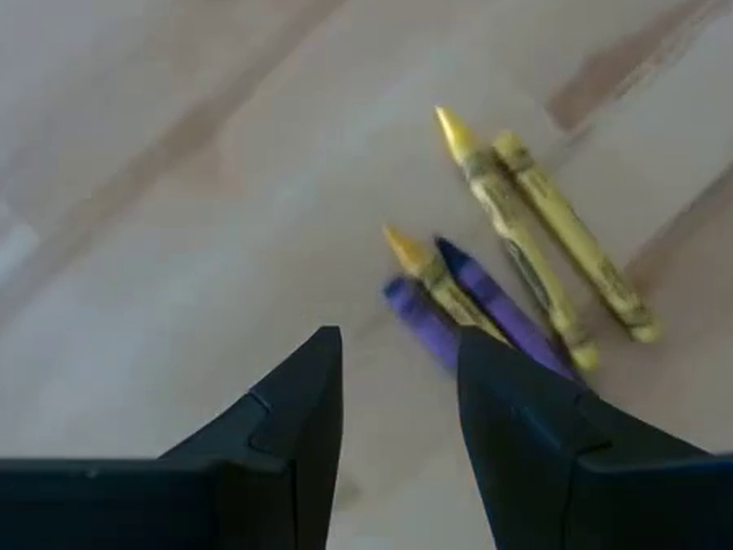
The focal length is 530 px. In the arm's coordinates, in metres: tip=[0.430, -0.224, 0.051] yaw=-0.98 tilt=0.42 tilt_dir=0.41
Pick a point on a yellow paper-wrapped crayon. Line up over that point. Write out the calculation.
Yellow paper-wrapped crayon: pixel (422, 264)
Spot straight below the gripper: (374, 333)
Gap right in the picture ≈ 0.014 m
Gap up in the picture ≈ 0.022 m
Picture right, in the arm's axes = (cos(yaw), sin(yaw)) = (cos(-0.98), sin(-0.98)) = (0.557, -0.830)
Picture up, in the arm's axes = (-sin(yaw), cos(yaw)) = (0.830, 0.557)
Move = gap right × picture right + gap up × picture up = 0.014 × (0.557, -0.830) + 0.022 × (0.830, 0.557) = (0.026, 0.001) m
Target = tip + move = (0.430, -0.224) + (0.026, 0.001) = (0.456, -0.223) m
Length of the move = √(0.026² + 0.001²) = 0.026 m
Lined up before moving (within 0.02 m)? 0.026 ≥ 0.02, so no
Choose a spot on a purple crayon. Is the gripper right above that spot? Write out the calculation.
Purple crayon: pixel (520, 329)
Spot straight below the gripper: (374, 333)
Gap right in the picture ≈ 0.044 m
Gap up in the picture ≈ 0.001 m
Picture right, in the arm's axes = (cos(yaw), sin(yaw)) = (cos(-0.98), sin(-0.98)) = (0.557, -0.830)
Picture up, in the arm's axes = (-sin(yaw), cos(yaw)) = (0.830, 0.557)
Move = gap right × picture right + gap up × picture up = 0.044 × (0.557, -0.830) + 0.001 × (0.830, 0.557) = (0.025, -0.036) m
Target = tip + move = (0.430, -0.224) + (0.025, -0.036) = (0.455, -0.260) m
Length of the move = √(0.025² + (-0.036)²) = 0.044 m
Lined up (within 0.02 m)? 0.044 ≥ 0.02, so no
